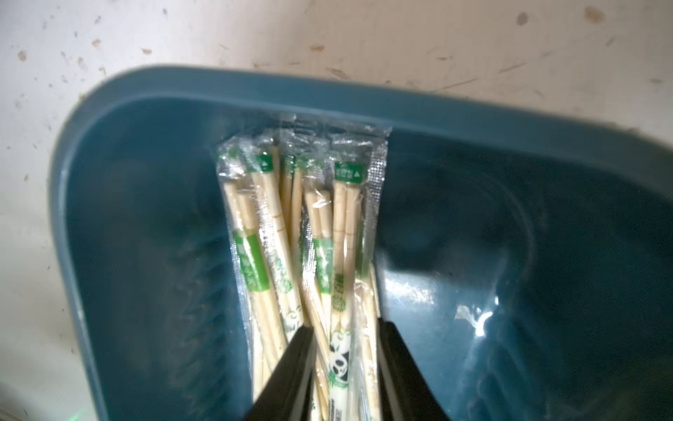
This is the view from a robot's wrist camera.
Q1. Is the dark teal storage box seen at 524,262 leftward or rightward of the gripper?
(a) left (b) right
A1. (b)

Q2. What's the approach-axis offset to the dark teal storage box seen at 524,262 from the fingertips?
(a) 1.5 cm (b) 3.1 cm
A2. (a)

